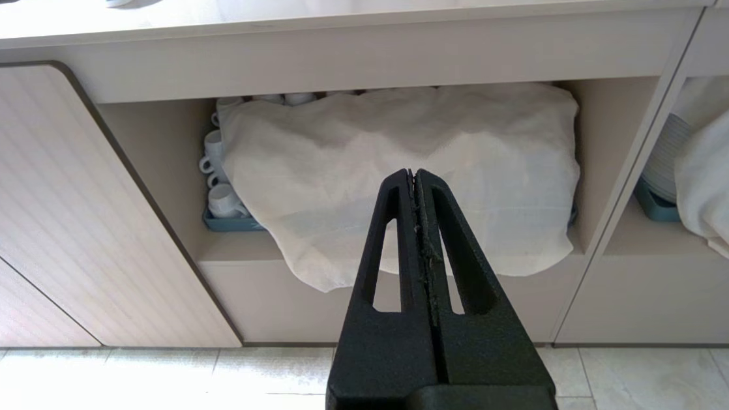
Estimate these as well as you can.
Tell me whether point (392, 105) is closer to the camera than point (137, 311). True or false? True
I need to know which of point (452, 173) and point (688, 354) is farther from the camera. Point (688, 354)
What's the distance from my viewpoint to point (674, 328) (cm)? Approx. 98.9 cm
Which is closer to the camera if you compare point (69, 133) and point (250, 301)? Point (69, 133)
